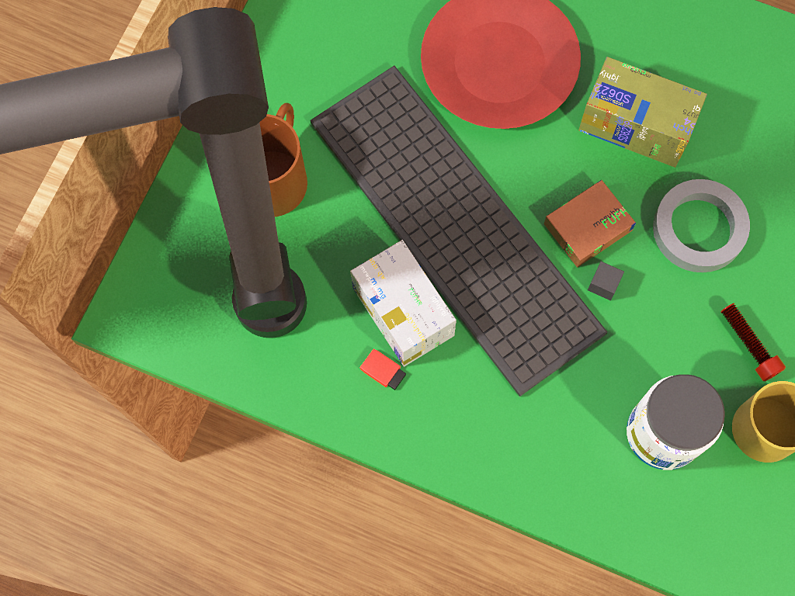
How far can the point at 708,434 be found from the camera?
131.4 centimetres

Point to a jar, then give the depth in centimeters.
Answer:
[675, 421], 131.8 centimeters

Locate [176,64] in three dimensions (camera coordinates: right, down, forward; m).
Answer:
(-0.162, -0.171, 0.906)

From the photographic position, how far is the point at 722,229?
1.514 m

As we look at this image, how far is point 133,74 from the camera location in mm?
907

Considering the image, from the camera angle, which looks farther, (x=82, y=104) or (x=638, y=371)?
(x=638, y=371)

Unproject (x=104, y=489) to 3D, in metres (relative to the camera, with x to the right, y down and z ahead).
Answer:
(-0.558, 0.364, 2.355)

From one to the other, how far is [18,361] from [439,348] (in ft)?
4.088

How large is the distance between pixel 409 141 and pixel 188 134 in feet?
0.919

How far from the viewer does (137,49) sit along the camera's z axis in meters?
1.421

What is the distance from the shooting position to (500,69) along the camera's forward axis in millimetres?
1576

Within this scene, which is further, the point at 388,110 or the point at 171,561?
the point at 171,561

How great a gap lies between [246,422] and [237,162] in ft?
4.645

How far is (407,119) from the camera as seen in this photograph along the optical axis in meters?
1.543

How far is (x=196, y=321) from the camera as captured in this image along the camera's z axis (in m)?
1.487

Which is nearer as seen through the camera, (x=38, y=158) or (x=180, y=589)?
(x=180, y=589)

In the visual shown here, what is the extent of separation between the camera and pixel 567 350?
1.454m

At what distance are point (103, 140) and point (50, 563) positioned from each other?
1157mm

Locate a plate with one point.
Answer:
[501, 60]
